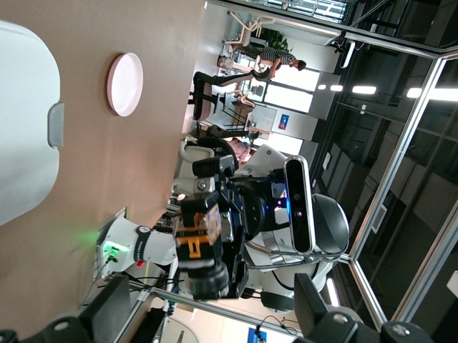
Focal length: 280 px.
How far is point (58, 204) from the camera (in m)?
0.68
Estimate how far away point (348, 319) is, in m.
0.10
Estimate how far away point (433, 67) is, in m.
1.21
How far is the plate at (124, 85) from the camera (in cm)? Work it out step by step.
True span ~ 18.2 cm
Opposite edges: (125, 53), (125, 116)
Span in the image = 116 - 53 = 63 px
Distance = focal length * true span / span in the image = 280 * 18.2 / 63 = 80.9 cm
